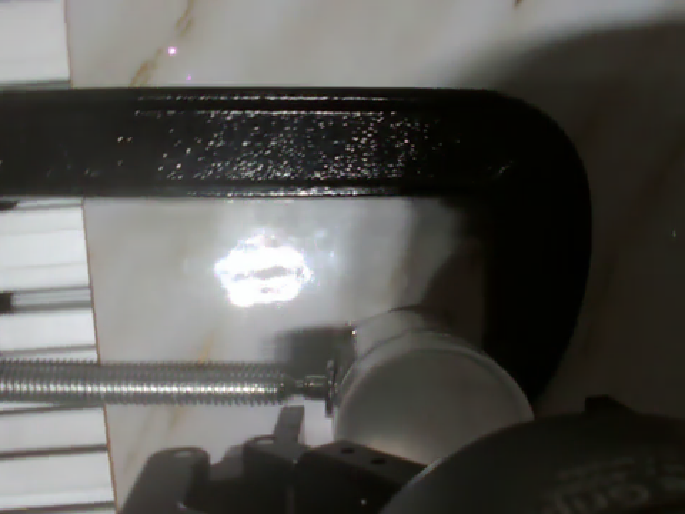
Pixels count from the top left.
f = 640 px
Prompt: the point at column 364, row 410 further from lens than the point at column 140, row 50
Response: Nope.

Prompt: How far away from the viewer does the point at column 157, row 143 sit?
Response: 27.0 centimetres.

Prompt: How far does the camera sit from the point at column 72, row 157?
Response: 27.1 centimetres.

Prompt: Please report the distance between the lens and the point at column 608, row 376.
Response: 28.9 centimetres.

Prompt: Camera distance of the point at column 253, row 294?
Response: 28.7 centimetres.

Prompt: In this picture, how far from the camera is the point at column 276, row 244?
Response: 28.6 centimetres.

